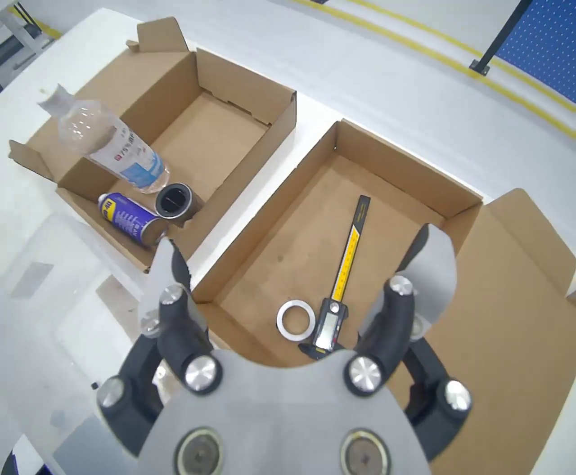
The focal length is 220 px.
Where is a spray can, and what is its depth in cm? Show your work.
Position in the image: (124, 213)
Edge pixels: (122, 230), (139, 204)
Apparent size = sqrt((139 - 122)^2 + (230 - 204)^2) = 31 px
Actual size ≈ 4.3 cm
Distance from the camera = focal length * actual size / apparent size = 220 * 4.3 / 31 = 30.5 cm
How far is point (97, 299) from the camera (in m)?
0.30
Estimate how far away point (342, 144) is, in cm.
32.9
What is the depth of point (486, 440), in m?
0.21
